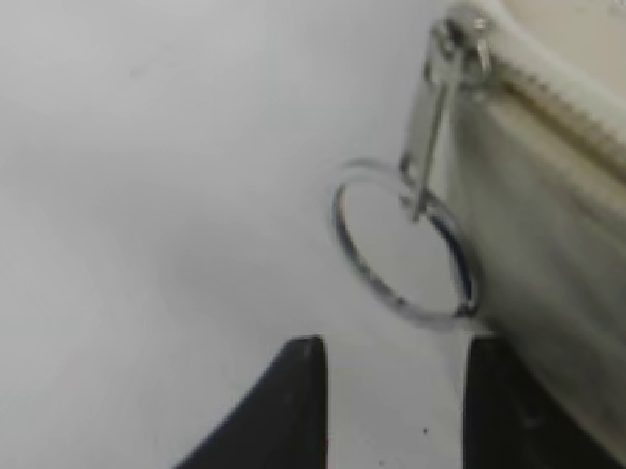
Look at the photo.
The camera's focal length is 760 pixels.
<question>From this vantage point, how far off is the spot at (x=25, y=311)?</question>
<answer>9.9 in</answer>
<question>From this vantage point, how far off is the spot at (x=22, y=345)?</question>
<answer>9.6 in</answer>
<question>From this vantage point, how far off is the spot at (x=177, y=73)?</question>
<answer>11.8 in</answer>
<question>From this vantage point, how far off is the spot at (x=516, y=193)?</question>
<answer>3.8 in</answer>
<question>From this vantage point, how far off is the spot at (x=168, y=76)?</question>
<answer>11.8 in</answer>
<question>From this vantage point, how far off is the spot at (x=387, y=61)?</question>
<answer>11.3 in</answer>
<question>is the spot at (x=396, y=250) further away than 4 in from cam</question>
<answer>yes</answer>
